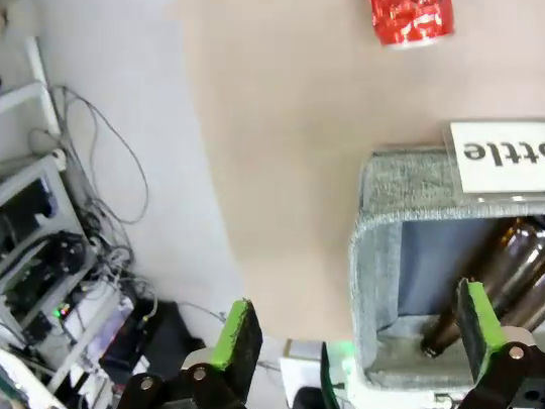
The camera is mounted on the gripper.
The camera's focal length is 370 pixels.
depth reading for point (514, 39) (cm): 20.7
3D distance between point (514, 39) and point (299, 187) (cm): 21.9
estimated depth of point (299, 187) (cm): 32.4
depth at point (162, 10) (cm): 108.9
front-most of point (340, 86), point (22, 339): point (340, 86)
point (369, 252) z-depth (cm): 26.4
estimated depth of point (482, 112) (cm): 24.4
